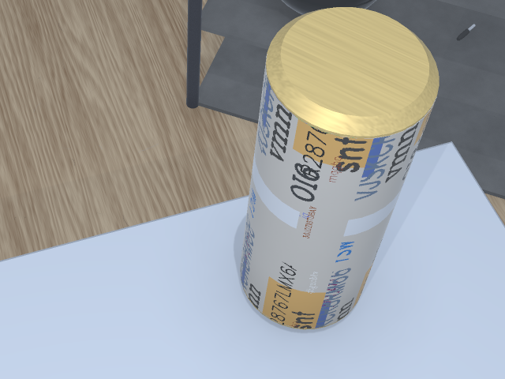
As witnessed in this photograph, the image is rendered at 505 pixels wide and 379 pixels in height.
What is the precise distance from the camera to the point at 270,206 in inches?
11.24

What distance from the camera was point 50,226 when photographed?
3.804 feet

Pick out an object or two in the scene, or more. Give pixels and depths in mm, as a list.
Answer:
- can (331, 159): 249 mm

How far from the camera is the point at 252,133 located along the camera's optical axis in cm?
128.1

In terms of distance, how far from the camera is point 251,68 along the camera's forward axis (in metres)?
1.349

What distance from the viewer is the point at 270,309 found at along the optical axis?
337mm

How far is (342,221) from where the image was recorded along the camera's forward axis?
276 mm

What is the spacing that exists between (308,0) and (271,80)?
99.3 cm

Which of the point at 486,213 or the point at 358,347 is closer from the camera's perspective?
the point at 358,347

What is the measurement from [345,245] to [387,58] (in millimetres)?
70

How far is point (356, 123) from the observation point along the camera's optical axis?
0.782ft

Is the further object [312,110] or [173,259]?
[173,259]

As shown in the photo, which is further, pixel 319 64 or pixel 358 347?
pixel 358 347

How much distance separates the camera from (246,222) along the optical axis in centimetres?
32.1

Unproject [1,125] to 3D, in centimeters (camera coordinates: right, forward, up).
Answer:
(-37.6, 125.5, 9.6)

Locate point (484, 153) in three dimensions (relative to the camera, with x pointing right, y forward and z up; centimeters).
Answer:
(35.7, 128.4, 5.5)

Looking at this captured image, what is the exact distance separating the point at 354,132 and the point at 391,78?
0.022 m
